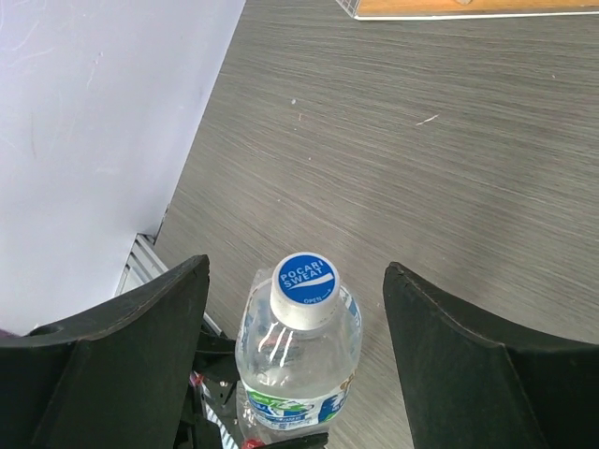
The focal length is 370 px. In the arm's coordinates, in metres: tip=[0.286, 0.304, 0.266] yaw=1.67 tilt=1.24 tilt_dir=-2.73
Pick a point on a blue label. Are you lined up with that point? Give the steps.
Blue label: at (306, 278)
Where the gripper would land if lowered vertically: (311, 271)
Gap right in the image ≈ -0.002 m
Gap up in the image ≈ -0.004 m
Image right, in the arm's axes = (cos(yaw), sin(yaw)) = (cos(1.67), sin(1.67)) = (-0.099, 0.995)
Image up, in the arm's axes = (-sin(yaw), cos(yaw)) = (-0.995, -0.099)
Move = gap right · image right + gap up · image up = -0.002 · (-0.099, 0.995) + (-0.004) · (-0.995, -0.099) = (0.004, -0.002) m
Goal = tip + move = (0.286, 0.304) + (0.004, -0.002) = (0.290, 0.302) m
Length of the move = √(0.004² + (-0.002)²) = 0.004 m
Lined up (within 0.02 m)? 0.004 < 0.02, so yes
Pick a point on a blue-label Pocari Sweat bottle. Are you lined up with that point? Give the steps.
Blue-label Pocari Sweat bottle: at (300, 332)
Where the gripper would land if lowered vertically: (311, 271)
Gap right in the image ≈ -0.013 m
Gap up in the image ≈ -0.027 m
Image right, in the arm's axes = (cos(yaw), sin(yaw)) = (cos(1.67), sin(1.67)) = (-0.099, 0.995)
Image up, in the arm's axes = (-sin(yaw), cos(yaw)) = (-0.995, -0.099)
Move = gap right · image right + gap up · image up = -0.013 · (-0.099, 0.995) + (-0.027) · (-0.995, -0.099) = (0.028, -0.010) m
Goal = tip + move = (0.286, 0.304) + (0.028, -0.010) = (0.314, 0.294) m
Length of the move = √(0.028² + (-0.010)²) = 0.030 m
Lined up (within 0.02 m)? 0.030 ≥ 0.02, so no
